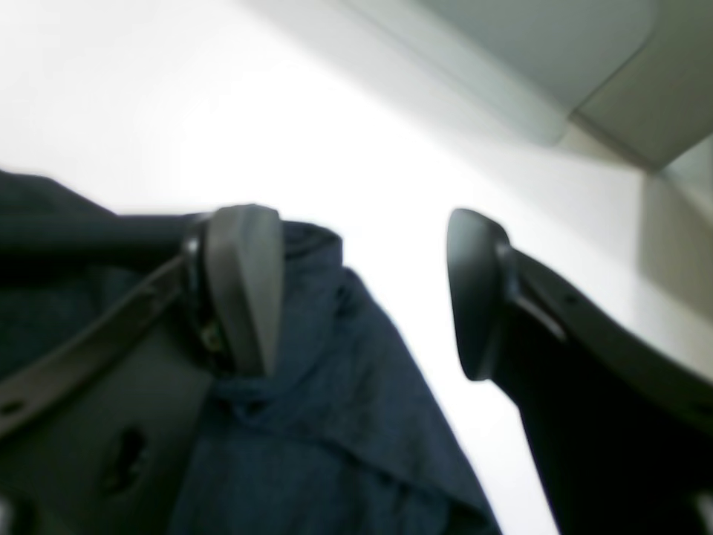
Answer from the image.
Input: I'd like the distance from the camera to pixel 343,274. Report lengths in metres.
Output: 0.240 m
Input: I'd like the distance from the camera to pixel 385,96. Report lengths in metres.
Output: 0.324 m
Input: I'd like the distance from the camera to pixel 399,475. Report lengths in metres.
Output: 0.179 m
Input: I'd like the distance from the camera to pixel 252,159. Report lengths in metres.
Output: 0.257 m
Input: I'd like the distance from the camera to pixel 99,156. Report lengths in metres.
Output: 0.223 m
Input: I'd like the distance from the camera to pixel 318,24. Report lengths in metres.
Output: 0.333 m
